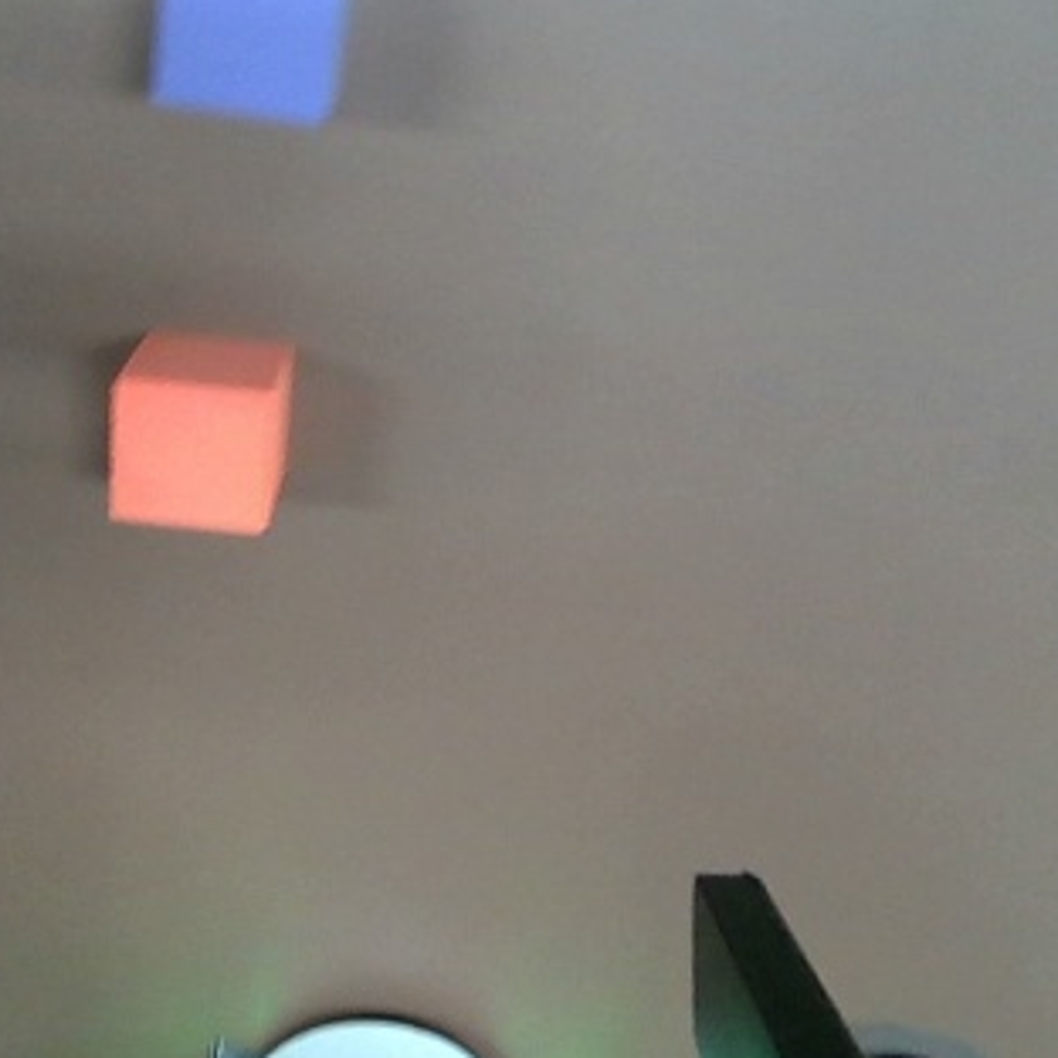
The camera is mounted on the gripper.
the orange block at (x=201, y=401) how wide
About 67mm.
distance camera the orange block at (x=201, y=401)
About 509mm.
